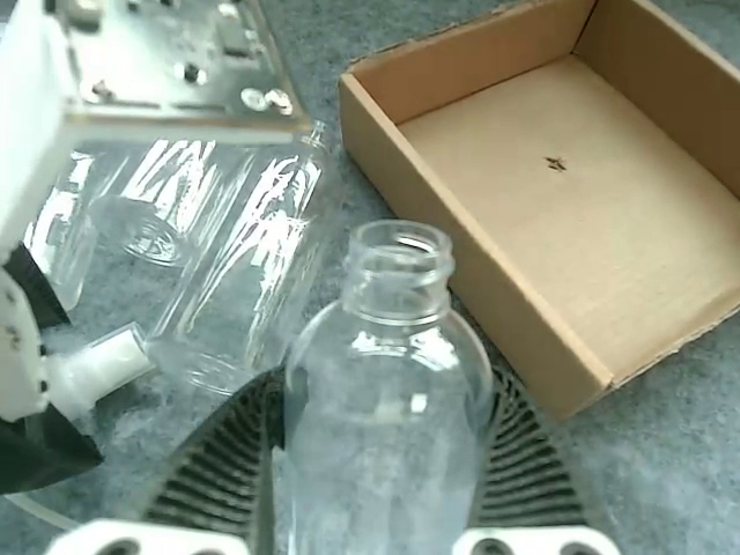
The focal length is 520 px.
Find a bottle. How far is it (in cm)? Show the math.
Location: (389, 380)
Opposite edges: (286, 387), (491, 387)
Apparent span = 491 − 286 = 205 px
Actual span ≈ 4.4 cm
Distance = focal length × actual span / apparent span = 520 × 4.4 / 205 = 11.2 cm
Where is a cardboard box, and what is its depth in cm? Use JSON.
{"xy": [559, 132], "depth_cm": 25.7}
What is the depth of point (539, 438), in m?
0.10
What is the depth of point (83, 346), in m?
0.19
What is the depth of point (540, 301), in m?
0.16
